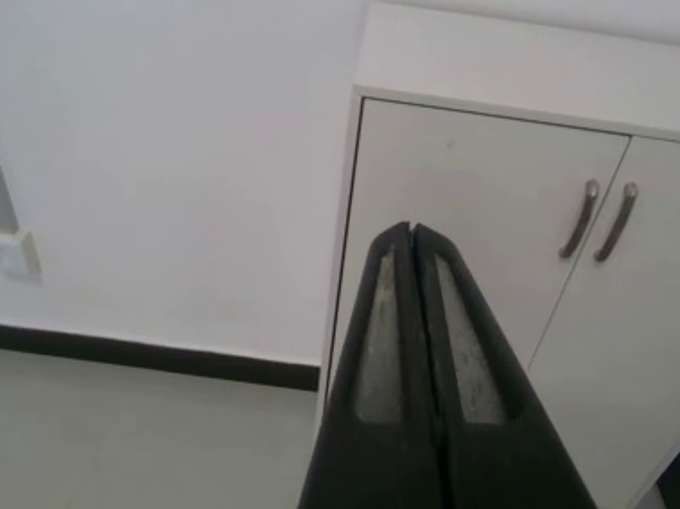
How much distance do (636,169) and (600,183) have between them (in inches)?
1.23

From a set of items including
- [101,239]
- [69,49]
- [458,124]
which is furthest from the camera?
[101,239]

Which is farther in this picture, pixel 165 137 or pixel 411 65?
pixel 165 137

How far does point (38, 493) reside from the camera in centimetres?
92.6

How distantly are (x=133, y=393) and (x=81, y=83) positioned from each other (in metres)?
0.56

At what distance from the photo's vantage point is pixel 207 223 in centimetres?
90.4

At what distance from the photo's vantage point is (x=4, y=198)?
900 millimetres

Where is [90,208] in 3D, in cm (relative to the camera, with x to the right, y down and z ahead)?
(-37.9, -7.0, 90.6)

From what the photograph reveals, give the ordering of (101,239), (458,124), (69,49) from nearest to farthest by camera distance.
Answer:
(458,124) < (69,49) < (101,239)

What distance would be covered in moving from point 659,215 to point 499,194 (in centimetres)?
15.1

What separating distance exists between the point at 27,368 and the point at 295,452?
523 millimetres

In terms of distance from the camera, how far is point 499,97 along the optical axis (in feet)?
1.58

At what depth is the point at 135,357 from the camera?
109.5 centimetres

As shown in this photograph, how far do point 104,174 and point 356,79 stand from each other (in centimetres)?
52.9

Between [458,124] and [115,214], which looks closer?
[458,124]

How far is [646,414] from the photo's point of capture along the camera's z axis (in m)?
0.69

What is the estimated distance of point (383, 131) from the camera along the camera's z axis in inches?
19.21

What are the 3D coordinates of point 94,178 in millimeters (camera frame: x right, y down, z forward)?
(-359, -111, 871)

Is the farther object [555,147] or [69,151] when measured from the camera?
[69,151]

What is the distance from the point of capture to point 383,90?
0.47 meters

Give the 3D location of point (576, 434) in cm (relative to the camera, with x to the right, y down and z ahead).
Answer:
(30.3, 23.1, 73.2)

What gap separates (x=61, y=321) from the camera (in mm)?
1064

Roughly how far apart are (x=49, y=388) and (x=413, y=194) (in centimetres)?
85.3
